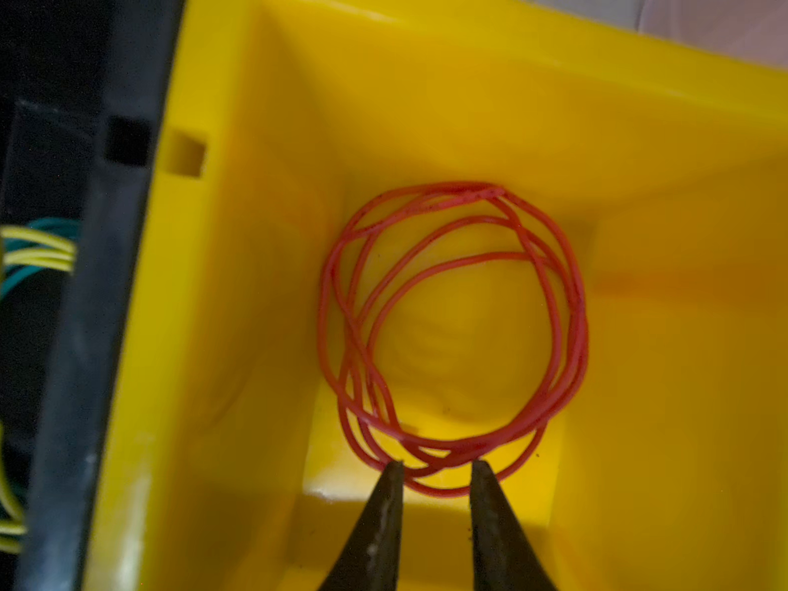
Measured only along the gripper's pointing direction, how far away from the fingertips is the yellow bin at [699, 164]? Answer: Estimated 2.3 centimeters.
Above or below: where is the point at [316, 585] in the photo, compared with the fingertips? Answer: The point at [316, 585] appears below the fingertips in the photo.
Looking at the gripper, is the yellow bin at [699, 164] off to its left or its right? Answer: Right, as far as I can tell.
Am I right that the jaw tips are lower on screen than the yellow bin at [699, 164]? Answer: Yes.
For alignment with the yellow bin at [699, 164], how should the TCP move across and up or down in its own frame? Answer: Move 6.4 centimeters right and 7.7 centimeters up.
